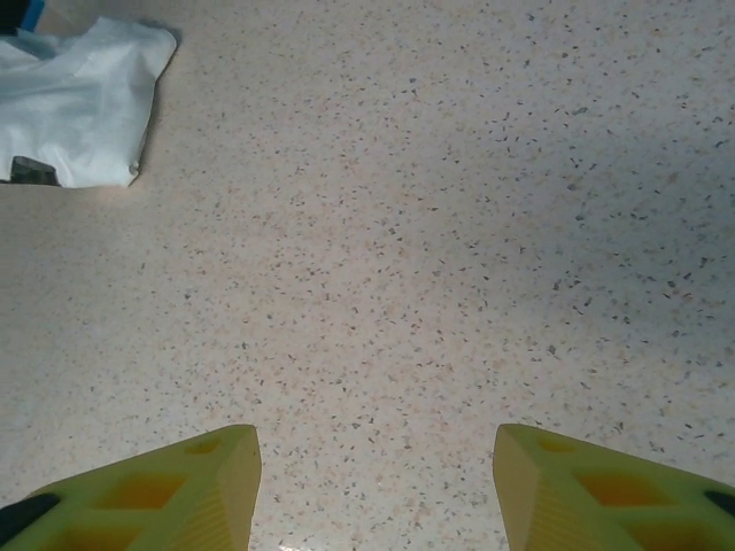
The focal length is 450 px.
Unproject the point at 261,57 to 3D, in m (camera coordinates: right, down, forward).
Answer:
(-0.089, -0.184, 0.369)

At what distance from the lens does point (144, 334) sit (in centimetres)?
34.2

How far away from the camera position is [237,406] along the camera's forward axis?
11.18 inches

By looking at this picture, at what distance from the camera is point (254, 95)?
36.0 cm

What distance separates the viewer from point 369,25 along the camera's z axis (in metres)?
0.323

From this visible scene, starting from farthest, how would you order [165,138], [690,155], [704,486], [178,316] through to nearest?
[165,138] → [178,316] → [690,155] → [704,486]

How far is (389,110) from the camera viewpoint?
294mm

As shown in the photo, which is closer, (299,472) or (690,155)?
(690,155)

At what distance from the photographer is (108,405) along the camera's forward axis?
1.110 ft

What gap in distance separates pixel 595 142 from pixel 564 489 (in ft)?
0.694

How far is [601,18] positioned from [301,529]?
1.066 ft

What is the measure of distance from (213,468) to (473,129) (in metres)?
0.241

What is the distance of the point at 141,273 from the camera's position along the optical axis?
0.363 meters

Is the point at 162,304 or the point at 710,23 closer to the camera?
the point at 710,23

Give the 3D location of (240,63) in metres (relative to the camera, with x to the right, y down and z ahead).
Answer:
(-0.109, -0.184, 0.380)

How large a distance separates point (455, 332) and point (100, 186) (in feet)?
1.235

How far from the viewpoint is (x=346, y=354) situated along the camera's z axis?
26.0 centimetres

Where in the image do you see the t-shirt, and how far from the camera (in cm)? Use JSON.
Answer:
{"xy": [75, 103], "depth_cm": 45.5}
